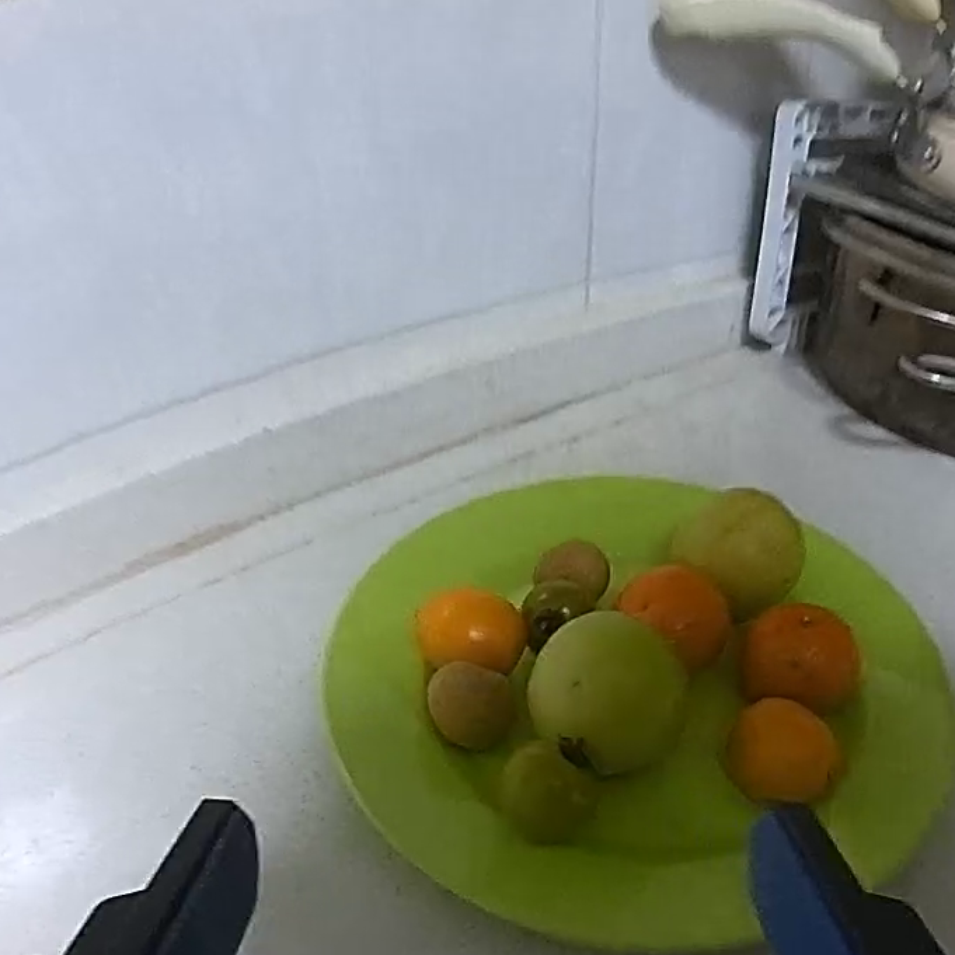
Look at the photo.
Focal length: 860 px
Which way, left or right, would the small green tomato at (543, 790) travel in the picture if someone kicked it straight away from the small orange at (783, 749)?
left
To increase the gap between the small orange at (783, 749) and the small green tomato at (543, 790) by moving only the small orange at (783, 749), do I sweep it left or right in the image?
right
